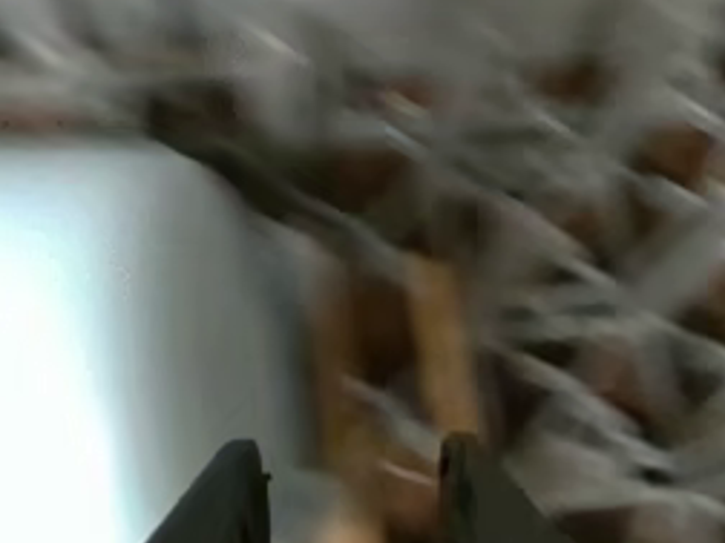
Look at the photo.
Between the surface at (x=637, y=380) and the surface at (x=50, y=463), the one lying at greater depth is the surface at (x=637, y=380).
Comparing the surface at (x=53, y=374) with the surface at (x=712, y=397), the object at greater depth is the surface at (x=712, y=397).
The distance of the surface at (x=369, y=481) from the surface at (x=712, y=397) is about 4.1 in.
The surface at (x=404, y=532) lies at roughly 10.6 in from the camera.
